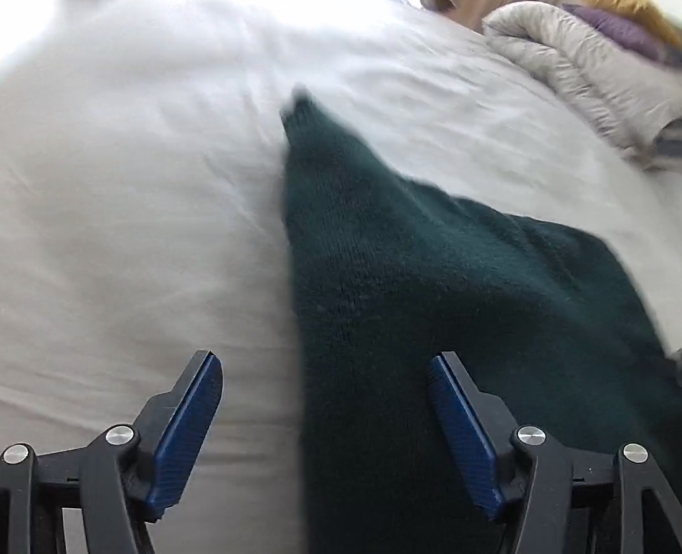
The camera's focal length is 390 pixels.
Compute the depth of the spot at pixel [87, 321] in camera coordinates.
[A] 12.3 cm
[B] 18.9 cm
[C] 29.2 cm
Answer: A
Seen from the camera, which is farther off, the spot at pixel [224, 476] or the spot at pixel [594, 139]?
[A] the spot at pixel [594, 139]
[B] the spot at pixel [224, 476]
Answer: A
Between the spot at pixel [316, 374] and the spot at pixel [594, 139], what's the distance?
[A] 97.8 cm
[B] 58.5 cm
[C] 20.9 cm
[D] 35.0 cm
Answer: A
Which is farther out, the spot at pixel [316, 374] or the spot at pixel [605, 509]?
[A] the spot at pixel [316, 374]
[B] the spot at pixel [605, 509]
Answer: A
